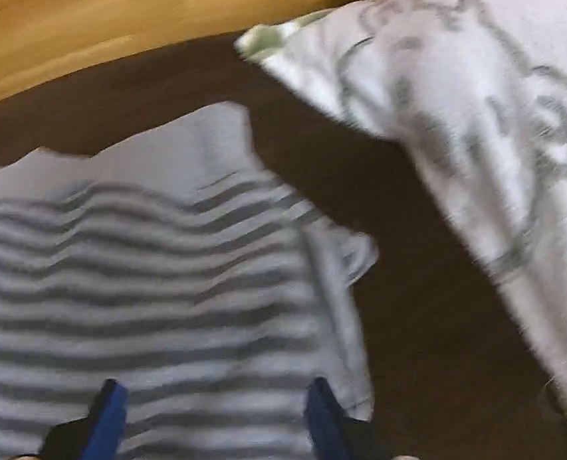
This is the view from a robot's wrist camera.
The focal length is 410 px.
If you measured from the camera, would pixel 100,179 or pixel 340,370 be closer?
pixel 340,370
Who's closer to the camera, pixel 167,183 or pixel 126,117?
pixel 167,183
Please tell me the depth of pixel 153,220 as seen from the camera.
about 23.5 cm
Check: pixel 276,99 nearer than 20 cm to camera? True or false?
false
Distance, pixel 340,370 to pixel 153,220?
about 13.7 cm
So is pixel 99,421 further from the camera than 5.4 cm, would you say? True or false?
true
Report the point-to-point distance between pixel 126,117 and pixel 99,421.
about 35.1 cm
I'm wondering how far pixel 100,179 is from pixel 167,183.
about 4.7 cm
